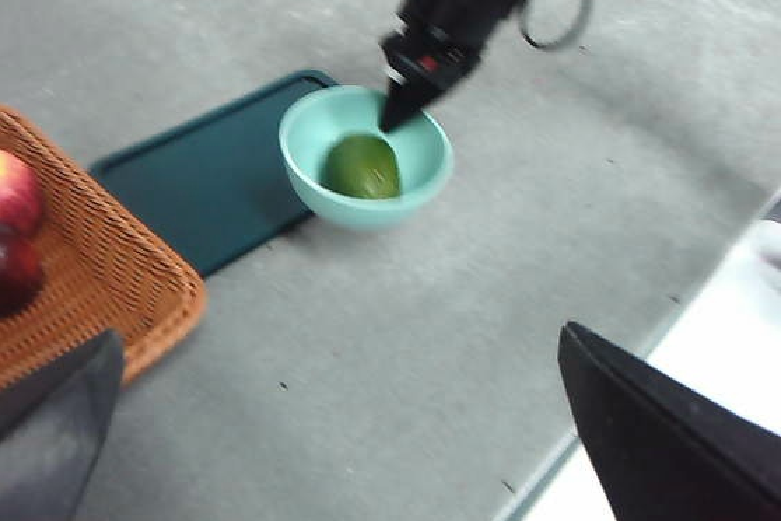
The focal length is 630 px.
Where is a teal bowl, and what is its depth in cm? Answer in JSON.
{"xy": [331, 114], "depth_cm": 51.9}
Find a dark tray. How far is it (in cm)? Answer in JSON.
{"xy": [207, 182], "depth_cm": 56.5}
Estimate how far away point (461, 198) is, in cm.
57.7
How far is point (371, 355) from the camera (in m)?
0.462
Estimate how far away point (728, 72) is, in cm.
74.6
